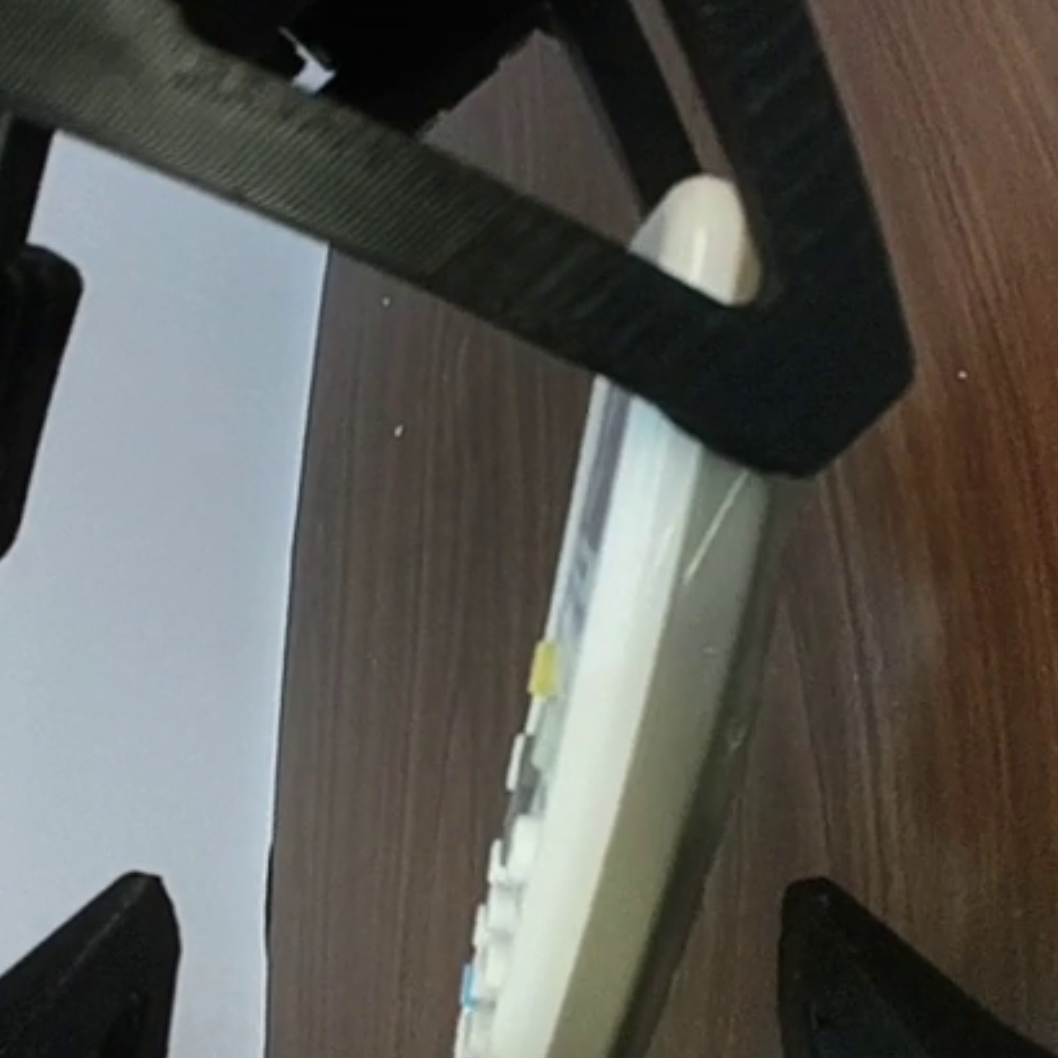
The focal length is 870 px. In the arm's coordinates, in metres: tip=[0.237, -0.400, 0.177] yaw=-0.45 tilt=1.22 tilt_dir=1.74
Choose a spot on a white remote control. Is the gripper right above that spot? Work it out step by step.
White remote control: at (646, 659)
Where the gripper would land: (1034, 848)
Error right in the image: about 0.037 m (measured parallel to the ground, though from here the point appears left of the landing spot)
Error up in the image: about 0.025 m
Image right, in the arm's axes = (cos(yaw), sin(yaw)) = (cos(-0.45), sin(-0.45)) = (0.900, -0.435)
Image up, in the arm's axes = (-sin(yaw), cos(yaw)) = (0.435, 0.900)
Move = error right * image right + error up * image up = 0.037 * (0.900, -0.435) + 0.025 * (0.435, 0.900) = (0.044, 0.006) m
New position = tip + move = (0.237, -0.400) + (0.044, 0.006) = (0.281, -0.394) m
Distance to move = sqrt(0.044^2 + 0.006^2) = 0.044 m
Lined up (within 0.02 m)? 0.044 >= 0.02, so no
